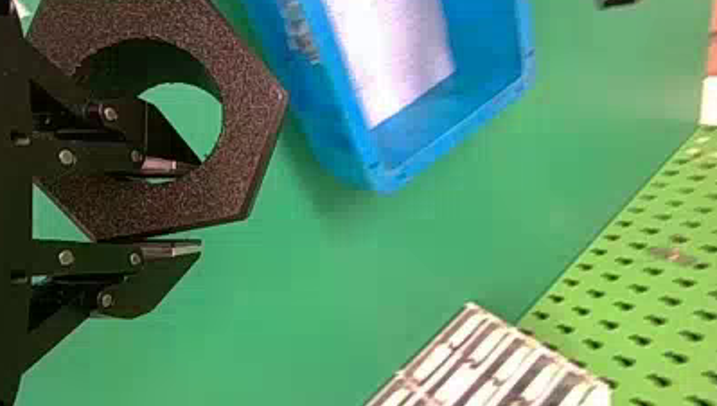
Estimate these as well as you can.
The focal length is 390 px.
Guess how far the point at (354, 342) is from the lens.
52.6cm
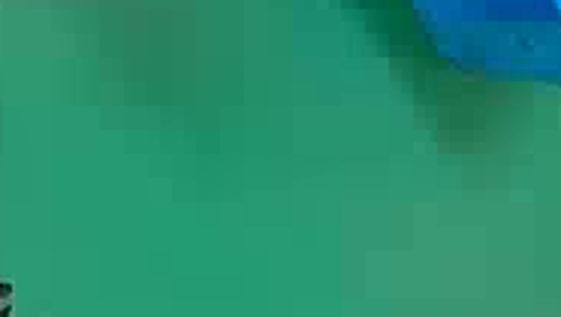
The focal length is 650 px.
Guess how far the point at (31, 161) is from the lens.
27.6cm
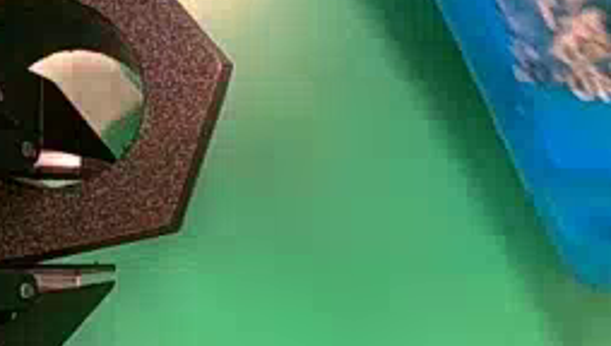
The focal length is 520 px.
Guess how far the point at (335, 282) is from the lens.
26.7cm
